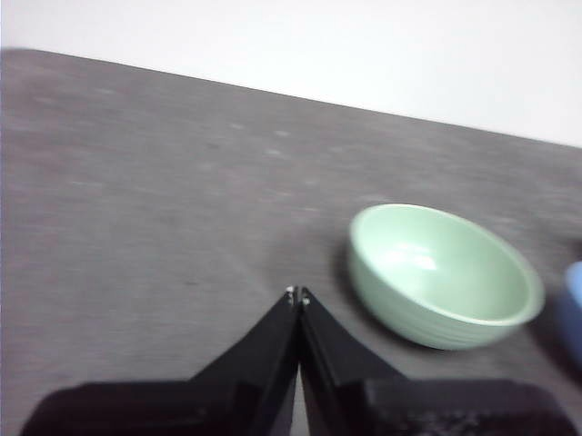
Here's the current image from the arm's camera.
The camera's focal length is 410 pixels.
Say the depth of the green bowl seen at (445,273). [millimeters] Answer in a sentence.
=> The estimated depth of the green bowl seen at (445,273) from the camera is 364 mm.
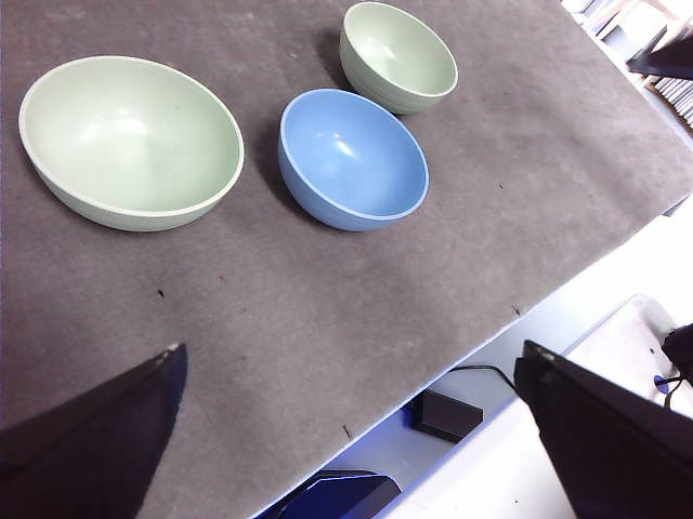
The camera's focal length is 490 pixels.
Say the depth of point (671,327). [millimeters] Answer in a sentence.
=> The estimated depth of point (671,327) from the camera is 567 mm.
